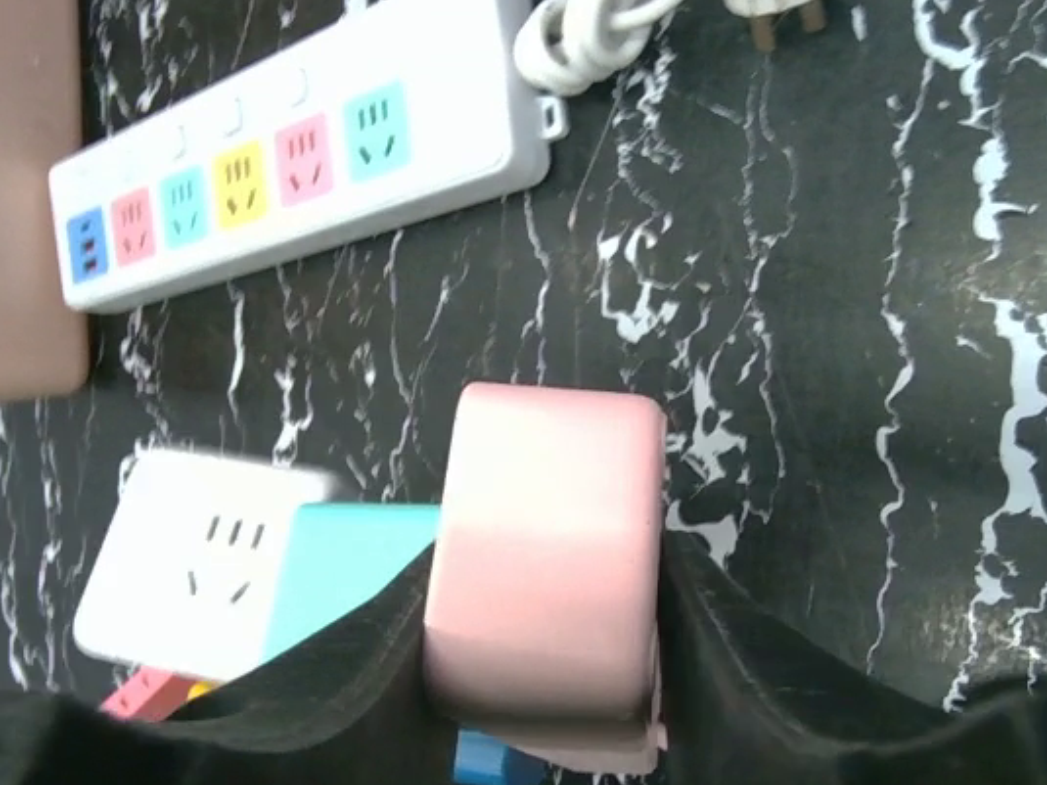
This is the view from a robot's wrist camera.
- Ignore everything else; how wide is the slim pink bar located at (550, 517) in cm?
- About 3.0 cm, judging by the image.
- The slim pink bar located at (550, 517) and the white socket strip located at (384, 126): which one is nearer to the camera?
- It's the slim pink bar.
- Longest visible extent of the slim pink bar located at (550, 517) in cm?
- I'd say 5.2 cm.
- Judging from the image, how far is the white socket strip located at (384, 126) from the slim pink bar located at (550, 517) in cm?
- roughly 25.7 cm
